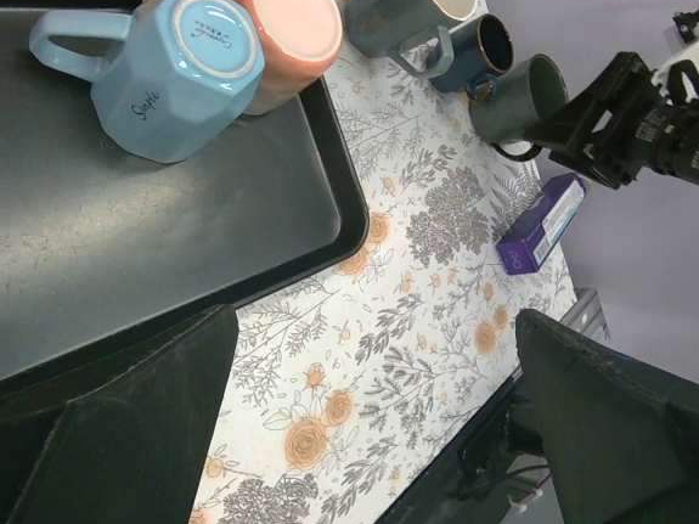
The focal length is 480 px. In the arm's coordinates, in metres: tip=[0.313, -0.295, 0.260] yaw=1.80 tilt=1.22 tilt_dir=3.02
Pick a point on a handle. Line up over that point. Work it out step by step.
Handle: pixel (57, 23)
Spot straight below the gripper: (140, 336)
Gap right in the image ≈ -0.077 m
Gap up in the image ≈ 0.163 m
Image right, in the arm's axes = (cos(yaw), sin(yaw)) = (cos(1.80), sin(1.80)) = (-0.227, 0.974)
Image up, in the arm's axes = (-sin(yaw), cos(yaw)) = (-0.974, -0.227)
Move = gap right × image right + gap up × image up = -0.077 × (-0.227, 0.974) + 0.163 × (-0.974, -0.227) = (-0.141, -0.112) m
Target = tip + move = (0.313, -0.295) + (-0.141, -0.112) = (0.172, -0.407) m
Distance to move = √((-0.141)² + (-0.112)²) = 0.180 m
Lined up to begin with (within 0.02 m)? 0.180 ≥ 0.02, so no
